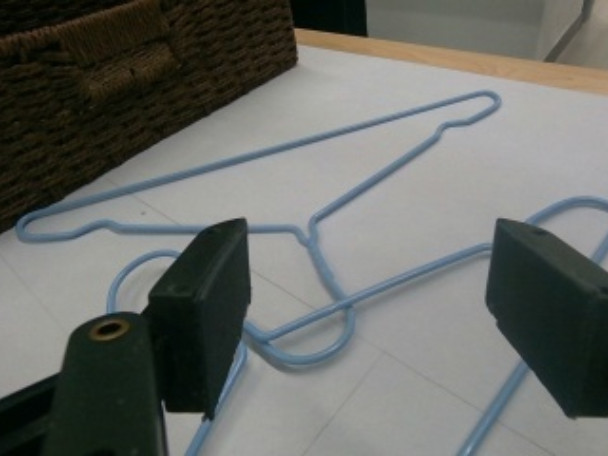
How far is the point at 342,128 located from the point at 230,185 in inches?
4.18

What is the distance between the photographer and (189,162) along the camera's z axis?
351mm

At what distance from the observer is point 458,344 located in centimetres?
18.9

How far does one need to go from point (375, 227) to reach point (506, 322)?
0.547 feet

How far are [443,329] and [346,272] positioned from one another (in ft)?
0.204

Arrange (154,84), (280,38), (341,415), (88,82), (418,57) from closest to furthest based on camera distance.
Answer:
(341,415) → (88,82) → (154,84) → (280,38) → (418,57)

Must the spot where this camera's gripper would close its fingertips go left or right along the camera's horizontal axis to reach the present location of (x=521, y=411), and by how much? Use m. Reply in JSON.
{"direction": "right", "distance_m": 0.072}

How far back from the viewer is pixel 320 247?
252 millimetres

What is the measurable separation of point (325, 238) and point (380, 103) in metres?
0.176

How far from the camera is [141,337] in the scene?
0.220ft

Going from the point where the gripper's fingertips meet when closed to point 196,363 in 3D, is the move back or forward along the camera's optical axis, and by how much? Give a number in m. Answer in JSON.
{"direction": "back", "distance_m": 0.039}

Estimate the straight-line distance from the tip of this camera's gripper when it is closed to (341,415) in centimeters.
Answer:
9.8

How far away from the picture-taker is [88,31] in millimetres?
305

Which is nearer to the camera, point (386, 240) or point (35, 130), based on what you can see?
point (386, 240)

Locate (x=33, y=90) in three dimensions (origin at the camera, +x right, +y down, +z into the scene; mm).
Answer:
(-187, -96, 298)

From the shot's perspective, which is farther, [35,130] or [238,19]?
[238,19]

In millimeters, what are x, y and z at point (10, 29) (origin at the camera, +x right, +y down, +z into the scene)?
(-325, -221, 480)

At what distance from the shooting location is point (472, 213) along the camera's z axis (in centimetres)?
25.1

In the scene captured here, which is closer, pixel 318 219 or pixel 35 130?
pixel 318 219

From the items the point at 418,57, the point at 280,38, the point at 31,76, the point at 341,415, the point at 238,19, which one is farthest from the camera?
the point at 418,57

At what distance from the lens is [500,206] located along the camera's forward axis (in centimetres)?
25.1

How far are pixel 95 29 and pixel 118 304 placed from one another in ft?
0.666

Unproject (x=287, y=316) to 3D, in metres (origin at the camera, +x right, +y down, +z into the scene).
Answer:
(-0.008, 0.047, 0.220)

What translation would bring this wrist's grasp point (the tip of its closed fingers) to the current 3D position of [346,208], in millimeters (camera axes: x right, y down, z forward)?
(12, -20, 164)

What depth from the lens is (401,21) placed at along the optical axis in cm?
171.0

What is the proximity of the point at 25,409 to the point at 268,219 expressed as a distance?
8.67 inches

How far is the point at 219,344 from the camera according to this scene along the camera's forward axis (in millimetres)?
79
